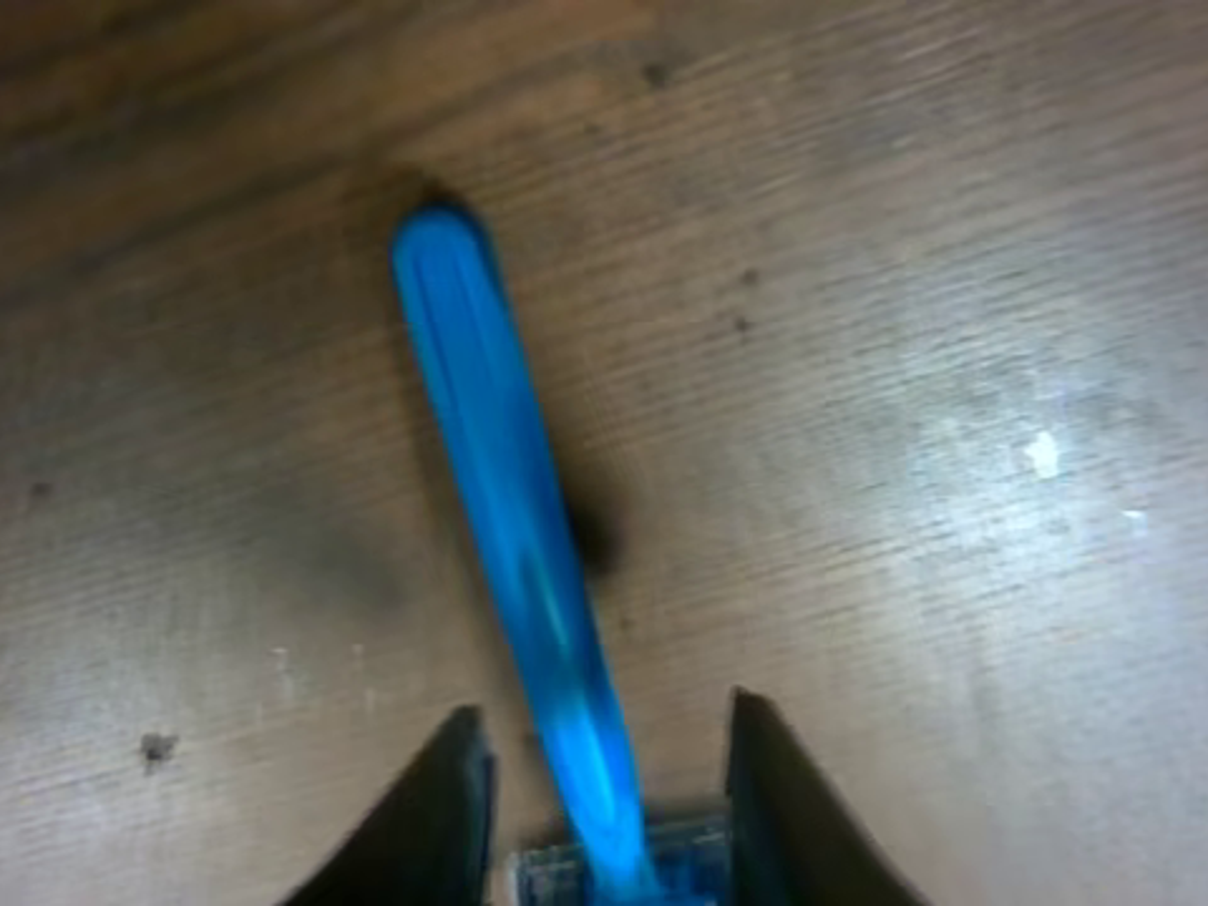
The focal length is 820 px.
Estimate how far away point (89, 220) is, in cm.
9.0
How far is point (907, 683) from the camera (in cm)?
12.4
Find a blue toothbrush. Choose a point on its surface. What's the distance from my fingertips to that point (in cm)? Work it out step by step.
Where the fingertips would meet: pixel (574, 750), depth ≈ 9.5 cm
Blue toothbrush: pixel (446, 275), depth ≈ 8.6 cm
Forward = object depth - fingertip depth = 8.6 - 9.5 = -0.9 cm
Right of the fingertips ≈ -1.4 cm
Down from the fingertips ≈ -5.3 cm
Distance = sqrt(forward^2 + right^2 + down^2) = sqrt((-0.9)^2 + (-1.4)^2 + (-5.3)^2) = 5.6 cm
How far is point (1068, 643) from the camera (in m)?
0.121
